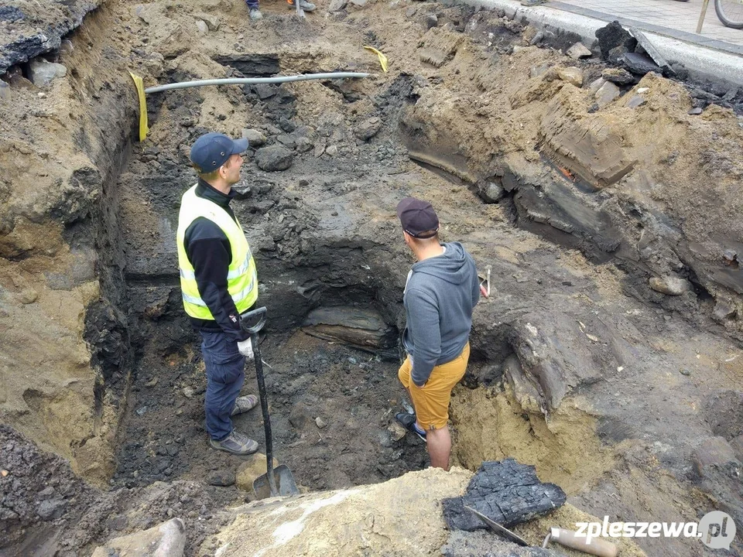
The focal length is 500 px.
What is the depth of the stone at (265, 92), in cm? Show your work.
Endpoints: (253, 88), (278, 88)
True span ~ 32.0 cm
Span in pixels = 278 - 253 = 25 px
Depth = focal length * true span / span in pixels = 500 * 32.0 / 25 = 640.0 cm
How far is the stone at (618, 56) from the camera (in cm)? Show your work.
Endpoints: (622, 45), (609, 63)
True span ~ 21.6 cm
Span in pixels = sqrt((622 - 609)**2 + (63 - 45)**2) = 22 px
Depth = focal length * true span / span in pixels = 500 * 21.6 / 22 = 490.9 cm
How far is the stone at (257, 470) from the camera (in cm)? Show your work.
Endpoints: (241, 489), (274, 457)
True span ~ 32.6 cm
Span in pixels = sqrt((274 - 241)**2 + (489 - 457)**2) = 46 px
Depth = focal length * true span / span in pixels = 500 * 32.6 / 46 = 354.3 cm
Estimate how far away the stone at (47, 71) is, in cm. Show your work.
Endpoints: (28, 72), (66, 72)
True span ~ 30.8 cm
Span in pixels = 66 - 28 = 38 px
Depth = focal length * true span / span in pixels = 500 * 30.8 / 38 = 405.3 cm
